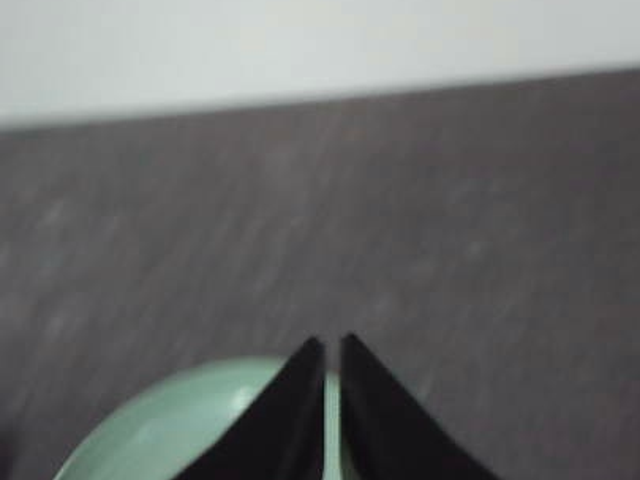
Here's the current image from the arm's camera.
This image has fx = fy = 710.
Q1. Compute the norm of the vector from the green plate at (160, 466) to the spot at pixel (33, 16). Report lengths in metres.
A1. ~0.573m

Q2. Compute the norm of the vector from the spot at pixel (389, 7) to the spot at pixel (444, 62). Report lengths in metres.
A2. ~0.085m

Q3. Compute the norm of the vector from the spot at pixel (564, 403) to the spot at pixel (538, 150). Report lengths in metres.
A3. ~0.277m

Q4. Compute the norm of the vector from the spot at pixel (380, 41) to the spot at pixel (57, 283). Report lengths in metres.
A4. ~0.401m

